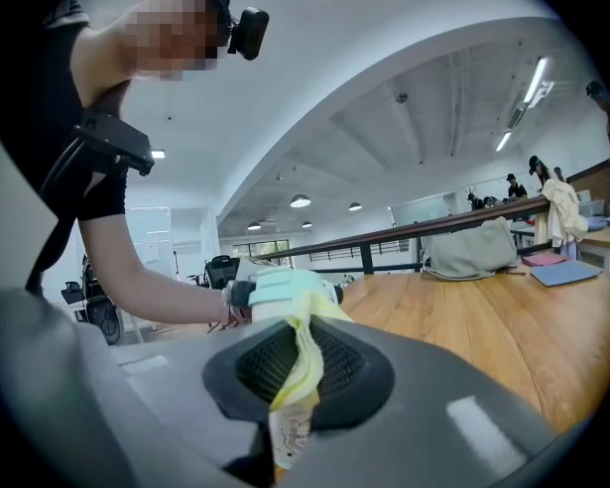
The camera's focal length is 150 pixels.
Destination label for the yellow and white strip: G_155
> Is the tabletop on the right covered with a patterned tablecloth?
No, the wooden tabletop is bare of any tablecloth.
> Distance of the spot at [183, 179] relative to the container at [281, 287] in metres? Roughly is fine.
3.9 meters
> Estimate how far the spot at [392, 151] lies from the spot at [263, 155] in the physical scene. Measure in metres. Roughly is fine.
3.9 meters
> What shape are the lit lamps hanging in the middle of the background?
The hanging lamps are round and dome-like.
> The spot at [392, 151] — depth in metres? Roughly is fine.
3.6 meters
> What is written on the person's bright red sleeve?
The sleeve is black, not red.
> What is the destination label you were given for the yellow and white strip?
The destination label is G_155.
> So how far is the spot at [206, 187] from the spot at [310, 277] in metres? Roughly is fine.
3.8 meters
